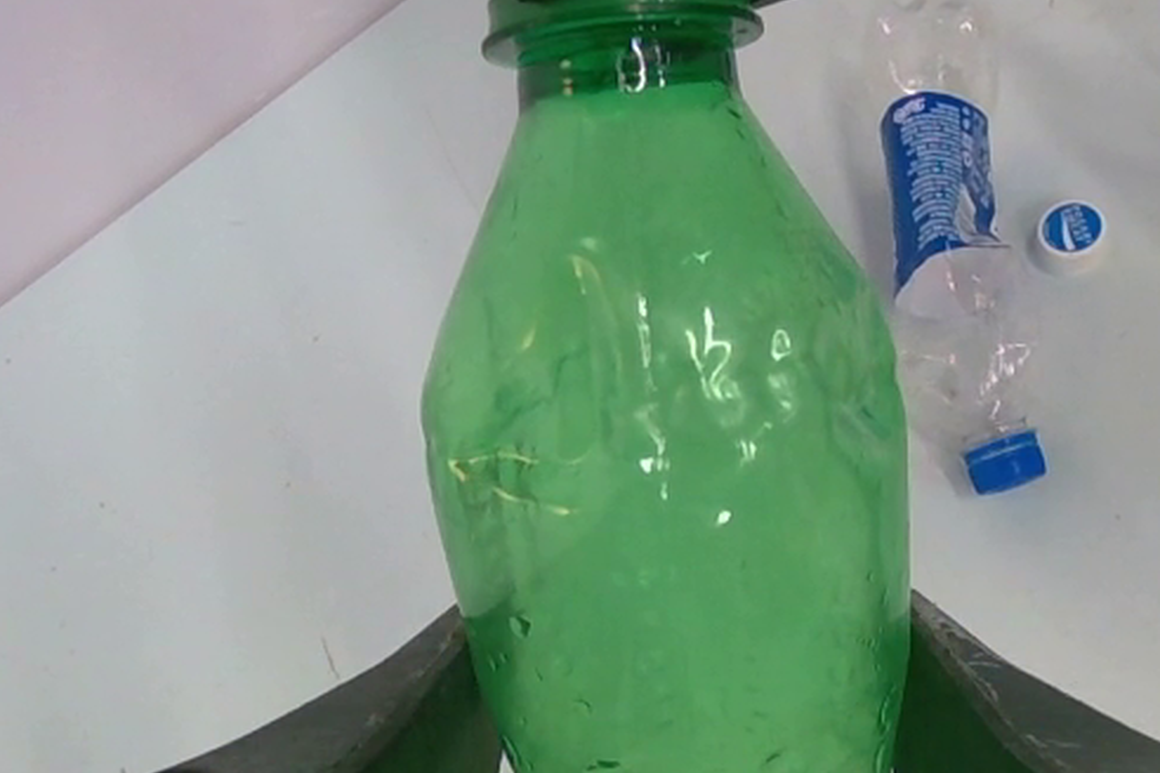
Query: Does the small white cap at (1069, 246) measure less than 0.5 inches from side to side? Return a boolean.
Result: False
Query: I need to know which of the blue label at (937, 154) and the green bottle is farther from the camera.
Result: blue label
